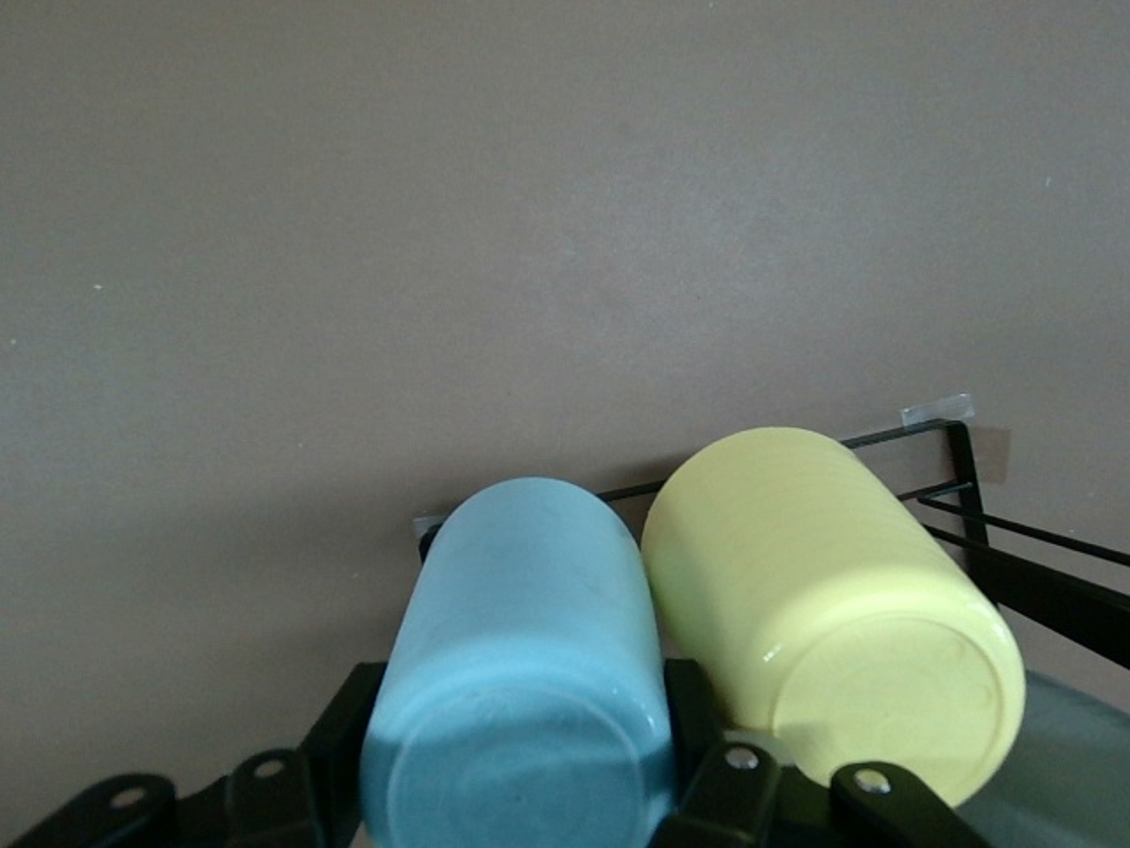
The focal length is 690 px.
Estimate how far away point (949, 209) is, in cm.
28.2
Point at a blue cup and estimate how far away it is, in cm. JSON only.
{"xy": [523, 665], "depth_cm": 12.3}
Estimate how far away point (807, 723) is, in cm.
13.1
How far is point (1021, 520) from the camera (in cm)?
29.4
